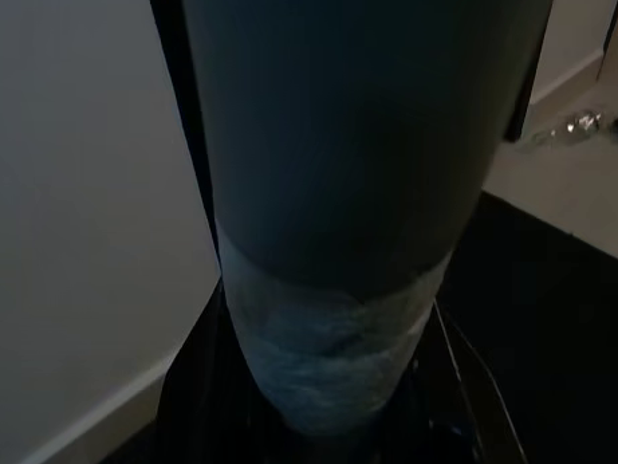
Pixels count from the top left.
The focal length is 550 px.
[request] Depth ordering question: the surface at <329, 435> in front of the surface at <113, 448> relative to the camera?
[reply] Yes
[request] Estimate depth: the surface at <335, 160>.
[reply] Along the camera's viewing axis, the surface at <335, 160> is 2.4 in out.
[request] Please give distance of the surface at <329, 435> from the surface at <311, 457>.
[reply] The surface at <329, 435> and the surface at <311, 457> are 0.2 in apart.
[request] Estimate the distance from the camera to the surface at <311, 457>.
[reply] The z-distance from the camera to the surface at <311, 457> is 3.0 in.
